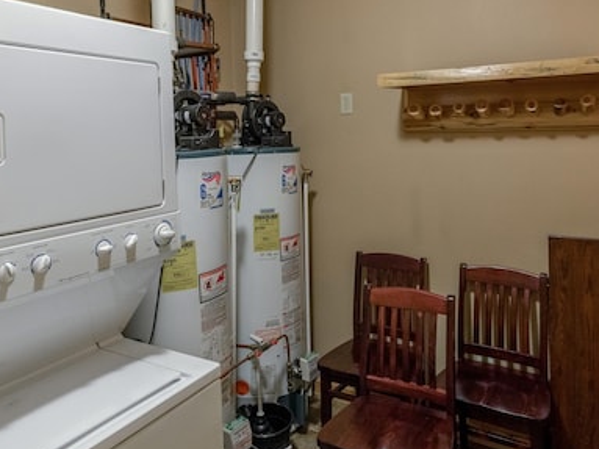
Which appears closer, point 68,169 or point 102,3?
point 68,169

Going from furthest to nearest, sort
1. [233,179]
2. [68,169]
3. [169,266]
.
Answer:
1. [233,179]
2. [169,266]
3. [68,169]

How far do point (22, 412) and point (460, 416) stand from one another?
5.94 feet

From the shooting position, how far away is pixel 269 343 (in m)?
2.44

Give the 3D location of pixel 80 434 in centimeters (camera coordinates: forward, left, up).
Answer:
(115, 46, -44)

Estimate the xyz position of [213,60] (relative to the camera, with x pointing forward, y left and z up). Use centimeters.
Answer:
(281, 46, 88)

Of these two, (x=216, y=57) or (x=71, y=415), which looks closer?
(x=71, y=415)

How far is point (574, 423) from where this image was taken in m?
2.22

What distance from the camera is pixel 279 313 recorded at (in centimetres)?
250

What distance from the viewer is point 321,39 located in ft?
9.23

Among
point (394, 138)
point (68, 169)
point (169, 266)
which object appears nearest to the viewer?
point (68, 169)

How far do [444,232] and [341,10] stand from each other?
1251 millimetres

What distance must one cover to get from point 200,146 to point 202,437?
101cm

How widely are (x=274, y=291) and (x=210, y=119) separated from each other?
2.83 feet

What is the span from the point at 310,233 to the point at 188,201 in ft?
3.85

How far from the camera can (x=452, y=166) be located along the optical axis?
254 cm

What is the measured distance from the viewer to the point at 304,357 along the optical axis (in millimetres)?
2637

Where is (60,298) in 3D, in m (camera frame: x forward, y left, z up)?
(1.29, 0.58, -0.18)

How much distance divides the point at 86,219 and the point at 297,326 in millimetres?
1523

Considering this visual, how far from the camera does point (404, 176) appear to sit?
267 centimetres

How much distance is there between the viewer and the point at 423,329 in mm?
1948

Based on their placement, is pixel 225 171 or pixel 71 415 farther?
pixel 225 171

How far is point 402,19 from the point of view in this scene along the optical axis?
2.58m
